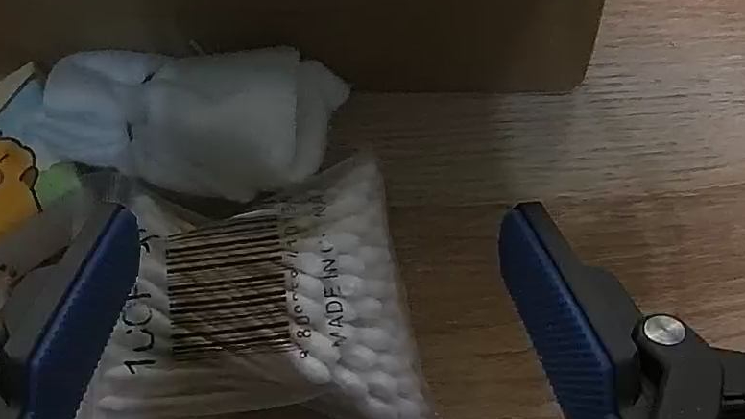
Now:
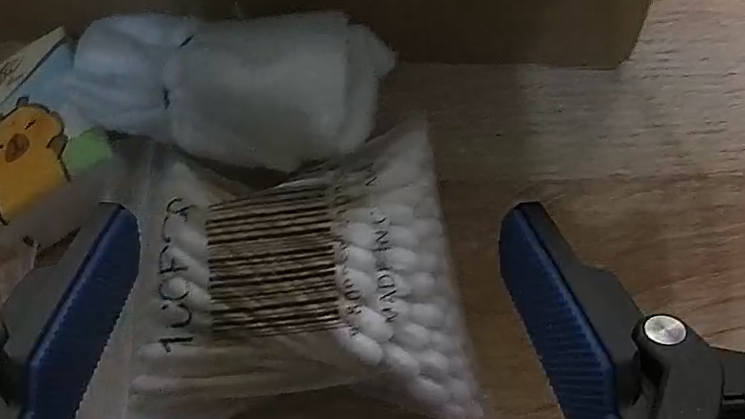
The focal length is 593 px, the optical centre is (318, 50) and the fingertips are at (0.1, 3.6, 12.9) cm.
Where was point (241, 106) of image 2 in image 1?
[199, 140]
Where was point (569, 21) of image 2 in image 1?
[515, 51]
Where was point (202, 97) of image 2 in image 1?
[163, 132]
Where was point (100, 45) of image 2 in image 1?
[67, 82]
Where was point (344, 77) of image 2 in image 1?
[294, 112]
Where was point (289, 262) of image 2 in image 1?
[245, 289]
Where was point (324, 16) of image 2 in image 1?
[277, 53]
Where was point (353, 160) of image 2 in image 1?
[303, 192]
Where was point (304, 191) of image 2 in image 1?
[257, 222]
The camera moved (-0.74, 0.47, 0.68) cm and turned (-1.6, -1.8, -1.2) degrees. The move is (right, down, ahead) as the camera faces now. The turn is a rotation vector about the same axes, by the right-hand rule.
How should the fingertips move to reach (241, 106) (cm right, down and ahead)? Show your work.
Same point in image 1: (199, 140)
Lens distortion: too large to triangulate
Estimated depth ≈ 13.7 cm
Right of the camera = (x − centre x) × depth ÷ focal length = (241 − 318) × 13.7 ÷ 593 = -1.8 cm
Down from the camera = (y − centre y) × depth ÷ focal length = (106 − 50) × 13.7 ÷ 593 = 1.3 cm
Offset = (right, down, depth) − fingertips = (-1.8, 1.3, 13.7) − (0.1, 3.6, 12.9) = (-1.9, -2.3, 0.8) cm
Between the fingers? no
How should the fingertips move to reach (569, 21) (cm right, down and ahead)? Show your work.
Same point in image 1: (515, 51)
Lens distortion: too large to triangulate
Estimated depth ≈ 14.4 cm
Right of the camera ≈ 6.5 cm
Down from the camera ≈ -0.8 cm
Offset = (right, down, depth) − fingertips = (6.5, -0.8, 14.4) − (0.1, 3.6, 12.9) = (6.4, -4.4, 1.5) cm
Between the fingers? no
